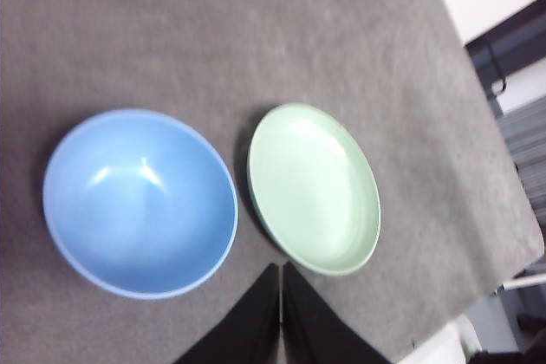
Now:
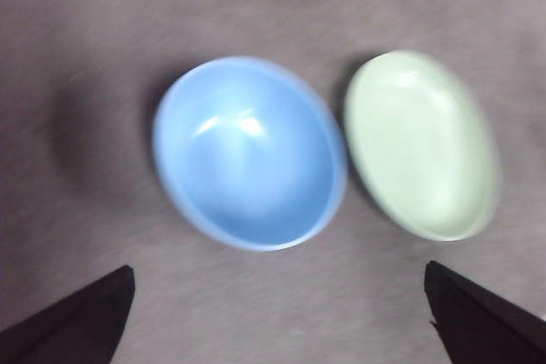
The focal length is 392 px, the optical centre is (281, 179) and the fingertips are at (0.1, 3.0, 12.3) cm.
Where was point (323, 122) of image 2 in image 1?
[223, 170]
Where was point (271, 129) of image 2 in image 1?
[170, 178]
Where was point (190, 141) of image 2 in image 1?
[81, 193]
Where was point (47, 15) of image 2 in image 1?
out of view
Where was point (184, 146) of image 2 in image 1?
[74, 197]
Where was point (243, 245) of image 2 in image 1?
[133, 294]
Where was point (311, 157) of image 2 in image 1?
[211, 203]
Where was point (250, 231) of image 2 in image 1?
[142, 280]
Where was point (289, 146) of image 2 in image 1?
[188, 194]
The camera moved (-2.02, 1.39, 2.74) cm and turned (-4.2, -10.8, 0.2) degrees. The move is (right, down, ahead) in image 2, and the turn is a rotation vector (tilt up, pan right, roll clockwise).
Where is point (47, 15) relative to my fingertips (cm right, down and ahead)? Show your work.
Same point in image 1: out of view, so can't triangulate
Depth by eye ~ 27.7 cm
Right of the camera = (x - centre x) * depth / focal length = (47 - 281) * 27.7 / 392 = -16.5 cm
Down from the camera = (y - centre y) * depth / focal length = (15 - 179) * 27.7 / 392 = -11.6 cm
Offset = (right, down, depth) - fingertips = (-16.5, -11.6, 27.7) - (0.1, 3.0, 12.3) = (-16.6, -14.6, 15.4) cm
Between the fingers? no
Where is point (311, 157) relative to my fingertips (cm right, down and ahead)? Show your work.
Same point in image 1: (211, 203)
Lens distortion: small
Without the rotation = (211, 203) rotated by (4.2, 10.8, -0.2) degrees = (286, 174)
Disparity in x = 286 - 311 = -25 px
Pixels from centre = 286 - 281 = 5 px
Depth = (focal length * move right - pixels from centre * move ahead) / disparity = (392 * (-2.02) - 5 * 2.74) / (-25) = (-791.84 - 13.7) / (-25) = -805.54 / (-25) = 32.2 cm
Right of the camera = (x - centre x) * depth / focal length = (311 - 281) * 32.2 / 392 = 2.5 cm
Down from the camera = (y - centre y) * depth / focal length = (157 - 179) * 32.2 / 392 = -1.8 cm
Offset = (right, down, depth) - fingertips = (2.5, -1.8, 32.2) - (0.1, 3.0, 12.3) = (2.4, -4.8, 19.9) cm
Between the fingers? no
